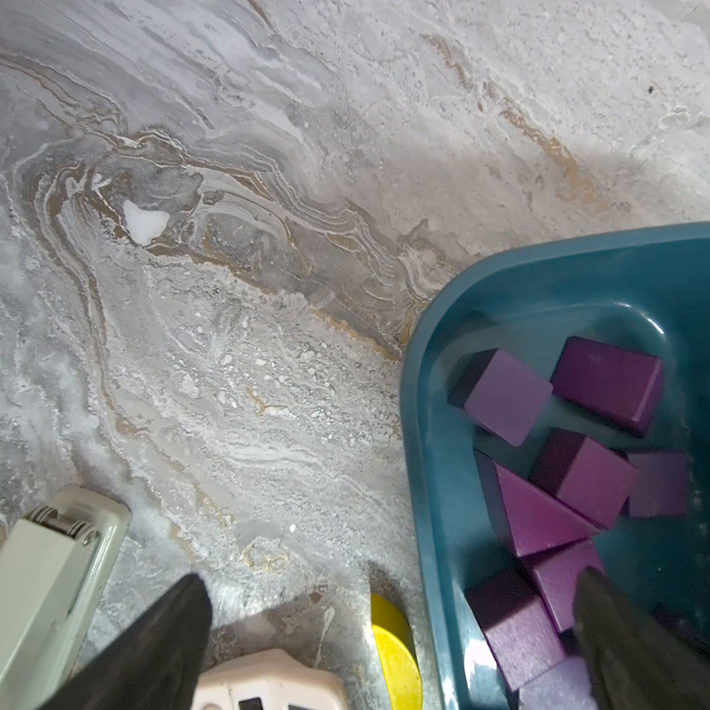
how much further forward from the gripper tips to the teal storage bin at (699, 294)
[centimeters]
approx. 10.9 cm
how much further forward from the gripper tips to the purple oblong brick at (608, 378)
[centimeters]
approx. 10.2 cm
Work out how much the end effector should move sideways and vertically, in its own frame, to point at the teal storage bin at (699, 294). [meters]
right 0.138 m and up 0.033 m
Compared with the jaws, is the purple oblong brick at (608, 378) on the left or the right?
right
